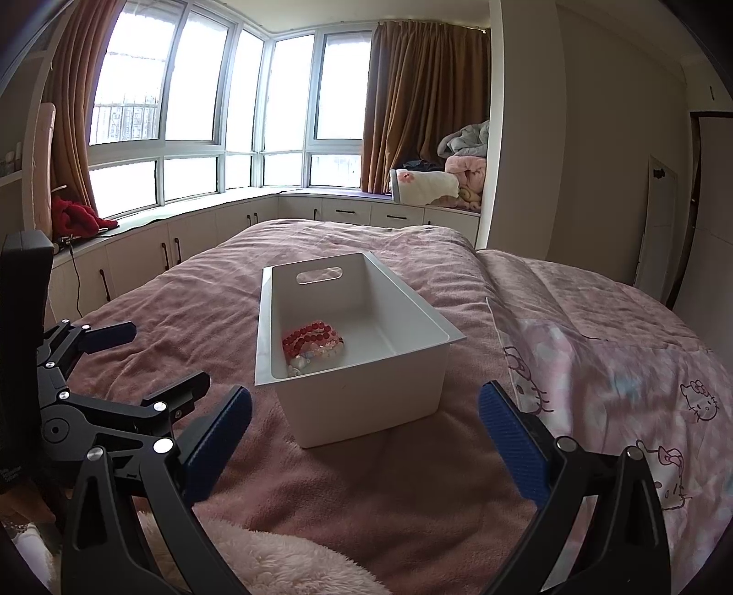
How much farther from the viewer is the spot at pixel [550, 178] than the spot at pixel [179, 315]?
Roughly 74.8 centimeters
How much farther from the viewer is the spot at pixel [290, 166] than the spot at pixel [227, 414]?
Roughly 233.9 centimeters
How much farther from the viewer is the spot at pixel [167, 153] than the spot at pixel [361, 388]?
Roughly 112.8 centimeters
